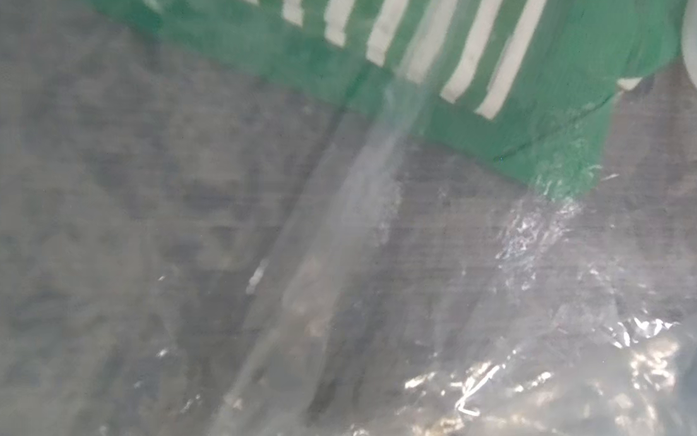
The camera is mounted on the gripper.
| the spot at pixel x=376, y=133 camera distance (mm) | 109 |
| camera depth of the spot at pixel x=202, y=109 (mm) | 112 |
| the spot at pixel x=622, y=213 camera range (mm) | 109 |
| direct distance the spot at pixel x=451, y=60–the spot at pixel x=354, y=12 (mm) | 25 |
| the spot at pixel x=90, y=194 depth (mm) | 115 |
| the spot at pixel x=691, y=143 observed depth (mm) | 107 |
| depth to the spot at pixel x=451, y=60 (mm) | 104 |
| the spot at pixel x=354, y=12 camera range (mm) | 102 |
